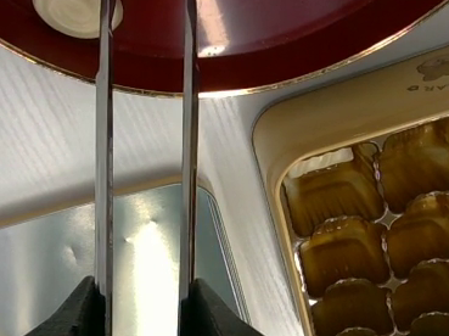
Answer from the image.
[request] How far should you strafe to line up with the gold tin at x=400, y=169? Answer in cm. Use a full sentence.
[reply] The off-center distance of the gold tin at x=400, y=169 from the gripper centerline is 12.5 centimeters to the right.
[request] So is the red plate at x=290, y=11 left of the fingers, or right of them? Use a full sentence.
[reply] With respect to the fingers, the red plate at x=290, y=11 is located on the right.
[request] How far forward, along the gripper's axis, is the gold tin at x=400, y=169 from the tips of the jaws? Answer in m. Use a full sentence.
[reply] Moving straight along its axis, the tool tip reaches the level of the gold tin at x=400, y=169 after 0.089 meters.
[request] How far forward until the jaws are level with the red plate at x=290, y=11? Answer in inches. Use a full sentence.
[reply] In the pointing direction, the distance still to close between the jaws and the red plate at x=290, y=11 is 5.1 inches.
